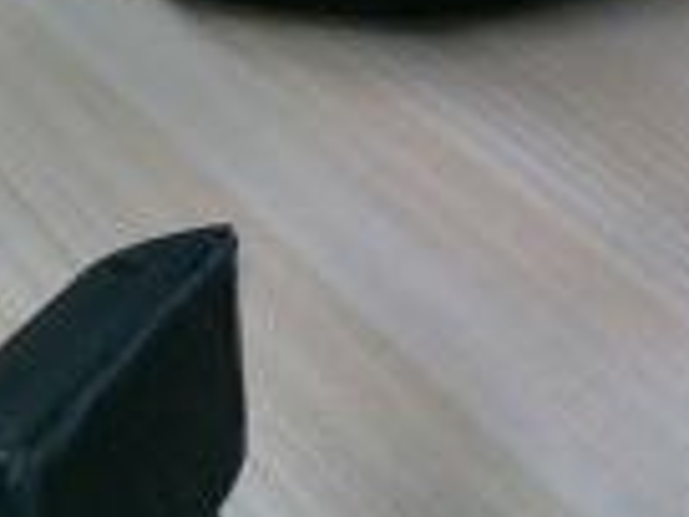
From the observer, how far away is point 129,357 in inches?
3.01

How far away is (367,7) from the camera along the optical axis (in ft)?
0.573

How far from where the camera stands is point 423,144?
165 mm

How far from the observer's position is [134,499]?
0.078 meters

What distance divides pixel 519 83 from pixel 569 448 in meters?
0.061

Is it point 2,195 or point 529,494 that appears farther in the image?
point 2,195

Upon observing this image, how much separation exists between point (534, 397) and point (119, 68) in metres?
0.098

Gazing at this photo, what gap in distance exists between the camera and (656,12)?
0.167 metres

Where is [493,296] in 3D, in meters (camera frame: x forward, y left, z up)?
(0.147, -0.020, -0.005)

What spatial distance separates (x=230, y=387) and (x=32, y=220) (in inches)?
3.71

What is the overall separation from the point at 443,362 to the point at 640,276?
0.028 m

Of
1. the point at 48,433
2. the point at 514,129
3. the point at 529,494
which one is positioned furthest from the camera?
the point at 514,129

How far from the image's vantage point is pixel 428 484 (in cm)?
13.5

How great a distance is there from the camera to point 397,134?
16.8cm

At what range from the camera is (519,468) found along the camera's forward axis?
132 millimetres

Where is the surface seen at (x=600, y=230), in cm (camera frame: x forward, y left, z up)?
(14.7, -3.5, 0.4)

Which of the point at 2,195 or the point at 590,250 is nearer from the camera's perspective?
the point at 590,250

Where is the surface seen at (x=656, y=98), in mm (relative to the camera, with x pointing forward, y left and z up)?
(158, -46, 24)

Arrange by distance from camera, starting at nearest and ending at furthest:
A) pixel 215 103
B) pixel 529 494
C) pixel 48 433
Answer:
pixel 48 433 → pixel 529 494 → pixel 215 103

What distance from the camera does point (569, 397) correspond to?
13.5 centimetres

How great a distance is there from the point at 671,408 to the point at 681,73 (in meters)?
0.055
